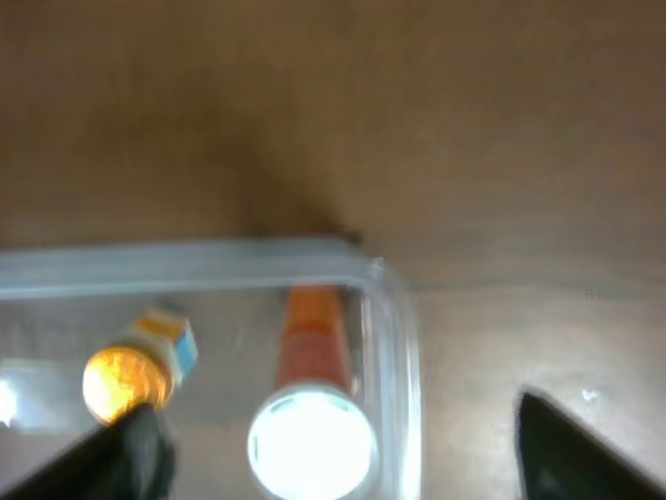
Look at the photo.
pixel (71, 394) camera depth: 28 centimeters
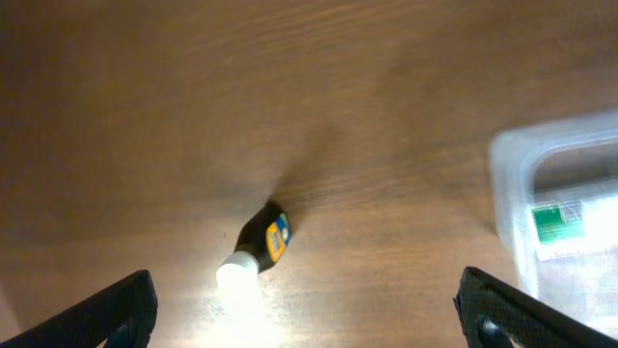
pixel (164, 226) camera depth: 41 centimeters
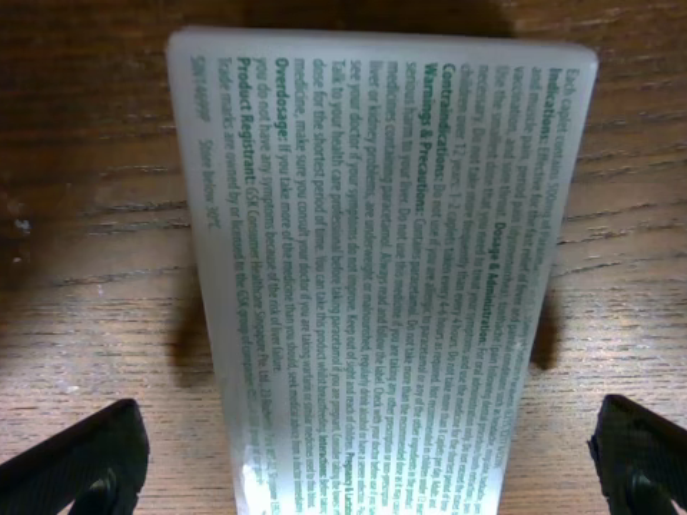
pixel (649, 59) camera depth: 8 centimeters
